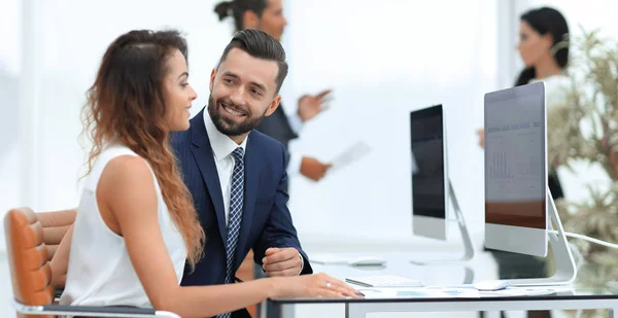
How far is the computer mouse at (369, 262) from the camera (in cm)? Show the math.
Opposite edges: (348, 262), (386, 261)
Actual size ~ 13.0 cm
Apparent size = sqrt((386 - 348)**2 + (262 - 261)**2) = 38 px
Focal length ~ 800 px
Depth = focal length * actual size / apparent size = 800 * 13.0 / 38 = 273.7 cm
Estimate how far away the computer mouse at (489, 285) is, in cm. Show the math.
Opposite edges: (473, 285), (509, 285)
Actual size ~ 8.7 cm
Apparent size = 509 - 473 = 36 px
Depth = focal length * actual size / apparent size = 800 * 8.7 / 36 = 193.3 cm
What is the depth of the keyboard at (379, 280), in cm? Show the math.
Opposite edges: (345, 281), (419, 281)
Actual size ~ 19.3 cm
Apparent size = 419 - 345 = 74 px
Depth = focal length * actual size / apparent size = 800 * 19.3 / 74 = 208.6 cm
